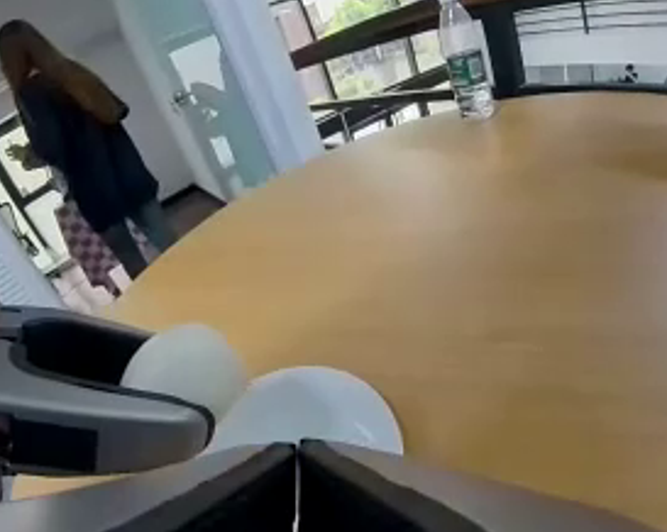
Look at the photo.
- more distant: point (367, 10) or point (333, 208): point (367, 10)
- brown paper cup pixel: no brown paper cup visible
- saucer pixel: (326, 411)
